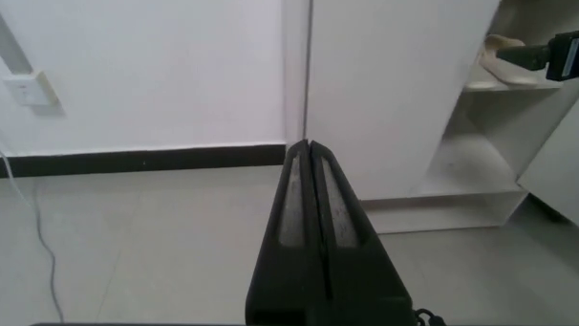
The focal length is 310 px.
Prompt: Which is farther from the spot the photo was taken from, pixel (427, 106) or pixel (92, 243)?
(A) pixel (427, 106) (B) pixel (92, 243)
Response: (B)

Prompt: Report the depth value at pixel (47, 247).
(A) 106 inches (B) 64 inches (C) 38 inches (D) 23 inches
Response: (D)

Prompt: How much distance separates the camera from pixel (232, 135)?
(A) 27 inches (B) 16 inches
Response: (A)

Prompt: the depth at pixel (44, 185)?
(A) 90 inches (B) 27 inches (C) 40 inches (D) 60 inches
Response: (B)

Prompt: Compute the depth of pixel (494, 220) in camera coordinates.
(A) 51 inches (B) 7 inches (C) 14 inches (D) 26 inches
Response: (D)

